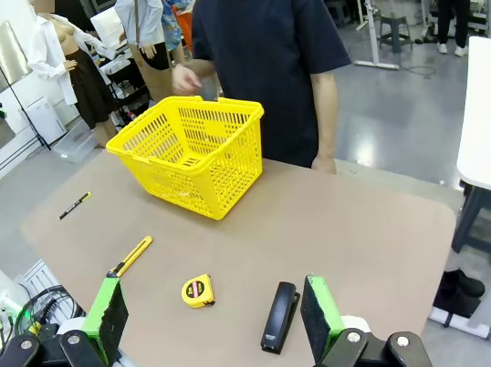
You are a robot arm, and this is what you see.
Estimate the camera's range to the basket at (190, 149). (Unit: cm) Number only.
99.7

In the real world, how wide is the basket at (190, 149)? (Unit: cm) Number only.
34.2

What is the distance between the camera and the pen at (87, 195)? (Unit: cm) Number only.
104.3

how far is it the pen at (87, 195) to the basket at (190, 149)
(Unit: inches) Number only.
14.8

